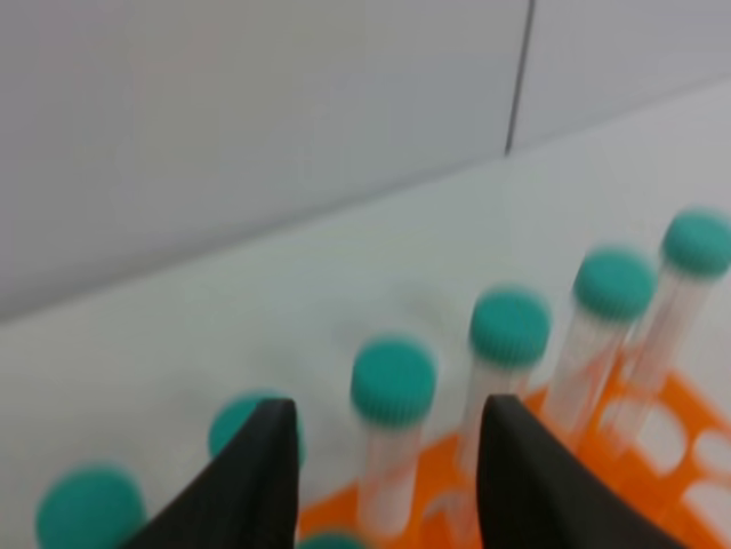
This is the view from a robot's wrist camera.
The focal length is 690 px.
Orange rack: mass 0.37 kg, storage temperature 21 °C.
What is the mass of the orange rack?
The orange rack has a mass of 0.37 kg.

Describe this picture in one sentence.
A blurry close-up shows several clear tubes with teal caps, some standing in an orange rack, with two black gripper fingers in the foreground.

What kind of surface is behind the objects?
A plain, pale grey surface

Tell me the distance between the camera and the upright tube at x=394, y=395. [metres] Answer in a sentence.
Its depth is about 0.161 m.

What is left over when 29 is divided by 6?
The remainder is 5, because 6 times 4 is 24.

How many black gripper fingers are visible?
Two

